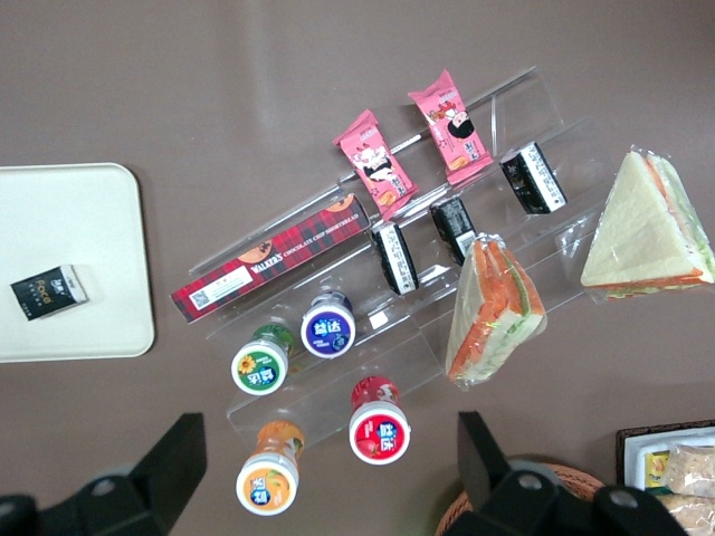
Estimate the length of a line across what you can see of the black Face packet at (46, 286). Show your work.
Actual size ≈ 5.3 cm
Opposite edges: (41, 272), (56, 311)
Size in pixels = √((56 - 41)² + (311 - 272)²) = 42 px
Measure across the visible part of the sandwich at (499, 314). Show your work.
Actual size ≈ 12.5 cm
Opposite edges: (489, 376), (511, 252)
Size in pixels = √((511 - 489)² + (376 - 252)²) = 126 px
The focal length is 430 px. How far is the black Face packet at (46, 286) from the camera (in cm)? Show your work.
Distance from the camera = focal length × actual size / size in pixels = 430 × 5.3 / 42 = 54.3 cm
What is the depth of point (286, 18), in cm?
54.4
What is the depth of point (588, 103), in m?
0.568
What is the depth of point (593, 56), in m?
0.559
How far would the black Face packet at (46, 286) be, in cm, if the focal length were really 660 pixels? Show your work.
Distance from the camera = focal length × actual size / size in pixels = 660 × 5.3 / 42 = 83.3 cm
